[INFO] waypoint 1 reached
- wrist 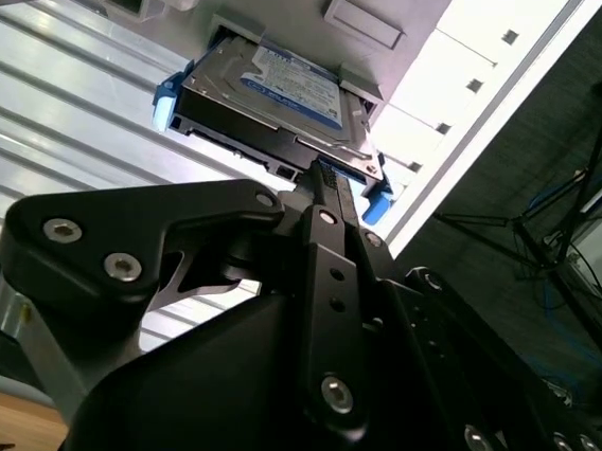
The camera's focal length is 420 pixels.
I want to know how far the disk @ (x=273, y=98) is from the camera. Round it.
21 cm
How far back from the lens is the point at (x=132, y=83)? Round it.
33 cm
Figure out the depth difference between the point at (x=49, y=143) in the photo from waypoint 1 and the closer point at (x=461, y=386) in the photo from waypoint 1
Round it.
28 cm
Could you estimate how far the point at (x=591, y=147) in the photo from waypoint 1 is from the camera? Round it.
118 cm
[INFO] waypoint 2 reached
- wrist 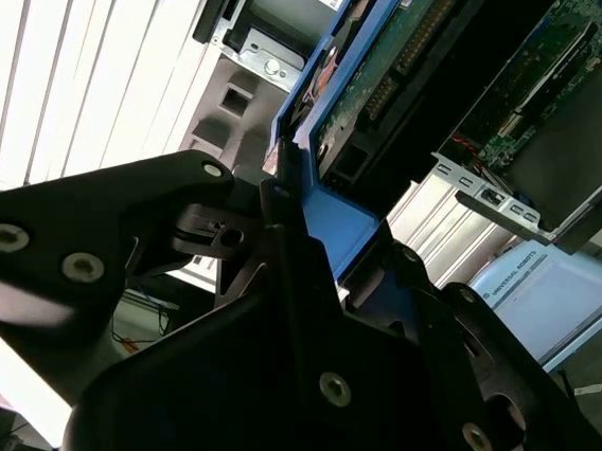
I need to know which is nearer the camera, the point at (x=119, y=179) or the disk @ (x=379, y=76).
the point at (x=119, y=179)
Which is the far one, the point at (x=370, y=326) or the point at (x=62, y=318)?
the point at (x=370, y=326)
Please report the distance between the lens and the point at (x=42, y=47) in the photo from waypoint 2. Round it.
44 cm
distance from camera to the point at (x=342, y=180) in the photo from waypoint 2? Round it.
13 cm
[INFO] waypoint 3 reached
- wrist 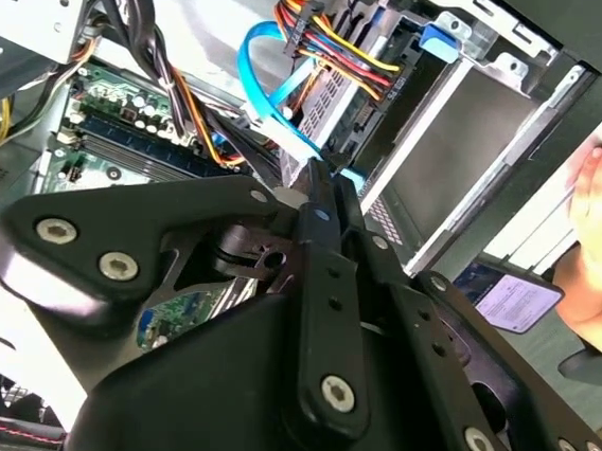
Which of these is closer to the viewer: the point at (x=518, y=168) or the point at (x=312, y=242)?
the point at (x=312, y=242)
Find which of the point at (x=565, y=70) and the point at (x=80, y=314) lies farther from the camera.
the point at (x=565, y=70)
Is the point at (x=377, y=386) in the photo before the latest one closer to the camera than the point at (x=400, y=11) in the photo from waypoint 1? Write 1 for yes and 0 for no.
1
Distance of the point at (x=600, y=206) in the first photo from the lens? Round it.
116 cm
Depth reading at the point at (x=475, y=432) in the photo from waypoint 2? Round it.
7 cm
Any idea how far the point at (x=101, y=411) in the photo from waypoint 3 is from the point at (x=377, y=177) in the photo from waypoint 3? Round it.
18 cm
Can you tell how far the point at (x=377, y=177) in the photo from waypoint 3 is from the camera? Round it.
22 cm
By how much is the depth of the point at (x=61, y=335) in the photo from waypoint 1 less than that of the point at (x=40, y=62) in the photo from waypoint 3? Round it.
15 cm
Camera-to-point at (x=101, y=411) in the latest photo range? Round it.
5 cm
